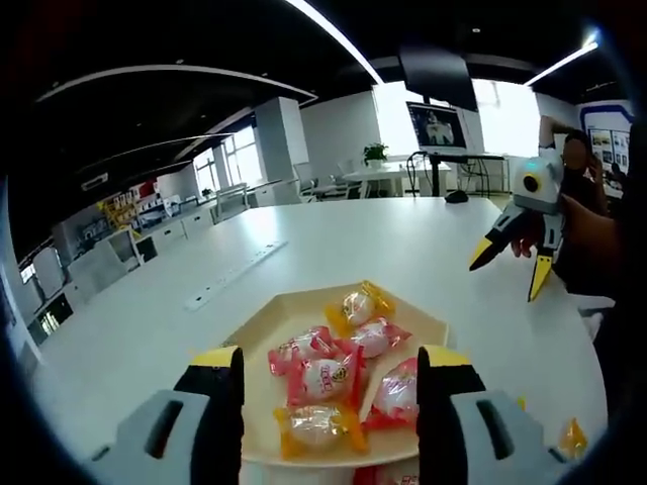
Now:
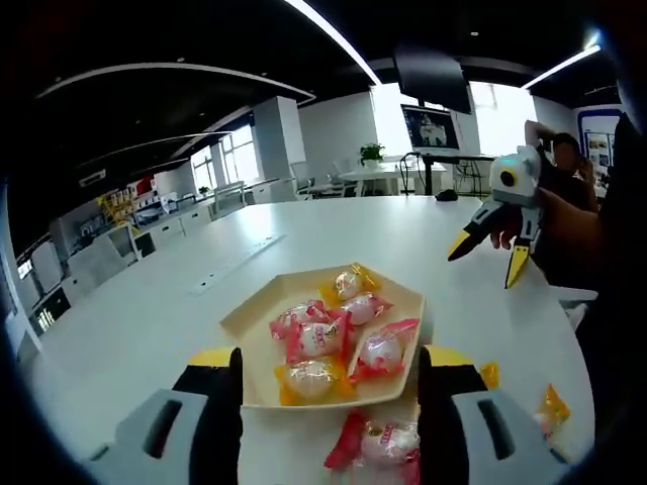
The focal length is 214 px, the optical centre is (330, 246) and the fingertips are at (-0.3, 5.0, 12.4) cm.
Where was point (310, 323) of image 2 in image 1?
[315, 360]
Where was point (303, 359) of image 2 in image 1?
[307, 403]
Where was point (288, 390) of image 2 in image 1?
[290, 438]
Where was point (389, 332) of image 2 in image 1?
[409, 374]
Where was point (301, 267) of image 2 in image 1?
[304, 282]
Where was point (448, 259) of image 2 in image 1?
[469, 268]
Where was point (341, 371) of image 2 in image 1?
[351, 418]
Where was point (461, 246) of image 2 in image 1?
[483, 254]
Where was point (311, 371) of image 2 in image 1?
[317, 422]
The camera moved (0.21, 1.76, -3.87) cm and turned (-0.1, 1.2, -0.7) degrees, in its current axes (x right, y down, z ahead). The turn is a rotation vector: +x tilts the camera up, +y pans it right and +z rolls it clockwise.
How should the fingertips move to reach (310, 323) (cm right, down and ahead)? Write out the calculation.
In image 1: (315, 360)
Lens distortion: too large to triangulate
Depth ≈ 19.1 cm
Right of the camera ≈ -1.8 cm
Down from the camera ≈ 7.3 cm
From the fingertips = (right, down, depth) - fingertips = (-1.8, 7.3, 19.1) - (-0.3, 5.0, 12.4) = (-1.5, 2.3, 6.7) cm
Between the fingers? no
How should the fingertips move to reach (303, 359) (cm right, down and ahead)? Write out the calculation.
In image 1: (307, 403)
Lens distortion: too large to triangulate
Depth ≈ 16.4 cm
Right of the camera ≈ -2.3 cm
Down from the camera ≈ 9.7 cm
From the fingertips = (right, down, depth) - fingertips = (-2.3, 9.7, 16.4) - (-0.3, 5.0, 12.4) = (-2.0, 4.7, 4.0) cm
Between the fingers? no
